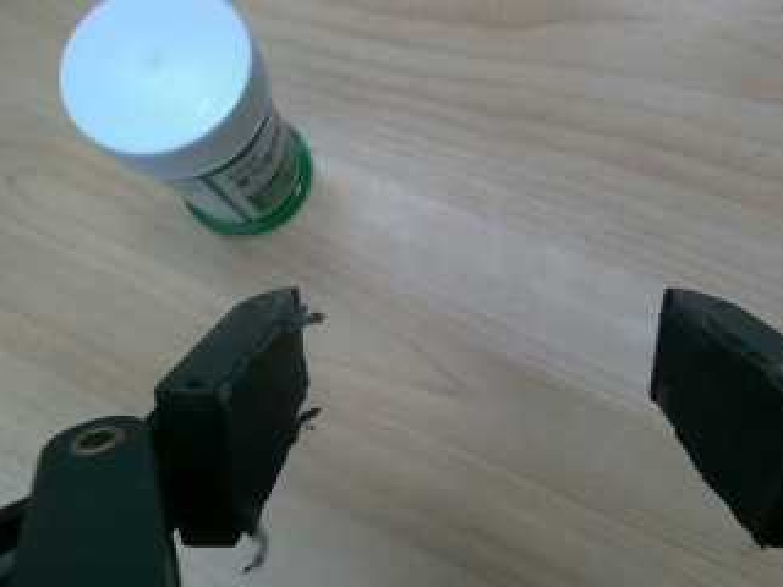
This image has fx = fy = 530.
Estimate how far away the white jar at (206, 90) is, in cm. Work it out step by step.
Real size ≈ 3.5 cm
Opposite edges: (147, 171), (248, 33)
Apparent size = sqrt((248 - 147)^2 + (171 - 33)^2) = 171 px
Depth = focal length * real size / apparent size = 530 * 3.5 / 171 = 10.8 cm
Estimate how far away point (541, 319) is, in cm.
14.9
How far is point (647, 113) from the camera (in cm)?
16.2
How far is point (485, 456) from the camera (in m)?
0.141
